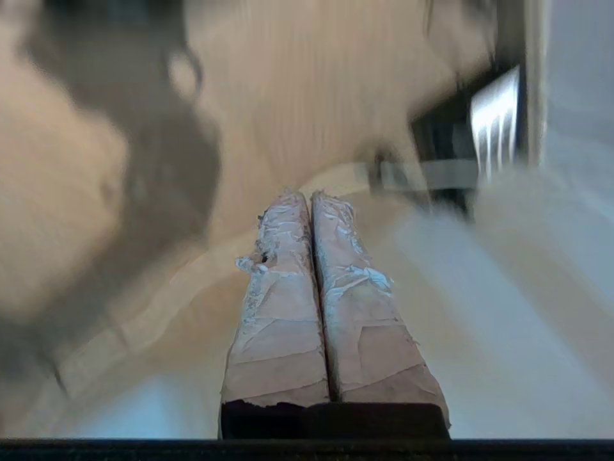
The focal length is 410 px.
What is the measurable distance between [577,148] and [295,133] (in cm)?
41.9

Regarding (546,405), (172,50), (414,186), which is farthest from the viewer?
(414,186)

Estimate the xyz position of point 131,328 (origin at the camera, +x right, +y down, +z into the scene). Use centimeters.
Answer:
(-31.0, 17.3, 69.4)

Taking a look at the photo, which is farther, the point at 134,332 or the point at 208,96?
the point at 134,332

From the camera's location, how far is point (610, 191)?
64.0 cm

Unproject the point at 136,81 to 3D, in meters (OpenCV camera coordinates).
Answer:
(-0.192, -0.167, 0.444)

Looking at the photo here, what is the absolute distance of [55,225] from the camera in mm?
512

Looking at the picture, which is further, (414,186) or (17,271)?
(414,186)

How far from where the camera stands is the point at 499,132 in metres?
0.694

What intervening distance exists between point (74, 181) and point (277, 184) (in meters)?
0.281

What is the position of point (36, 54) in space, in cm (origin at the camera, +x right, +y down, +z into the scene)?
(-27.1, -17.7, 38.5)

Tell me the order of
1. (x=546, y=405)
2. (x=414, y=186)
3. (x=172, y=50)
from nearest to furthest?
(x=172, y=50), (x=546, y=405), (x=414, y=186)

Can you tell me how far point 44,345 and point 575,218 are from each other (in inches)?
35.26

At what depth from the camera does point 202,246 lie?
0.644m

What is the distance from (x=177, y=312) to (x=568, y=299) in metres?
0.630

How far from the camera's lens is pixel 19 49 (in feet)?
1.235

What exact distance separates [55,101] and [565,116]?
2.189 feet

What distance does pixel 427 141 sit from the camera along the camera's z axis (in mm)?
672

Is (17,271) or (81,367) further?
(81,367)

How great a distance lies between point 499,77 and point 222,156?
1.407 feet

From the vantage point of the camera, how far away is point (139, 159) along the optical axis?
504 mm

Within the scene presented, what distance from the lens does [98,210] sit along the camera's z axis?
0.524m

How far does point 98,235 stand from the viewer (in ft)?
1.799
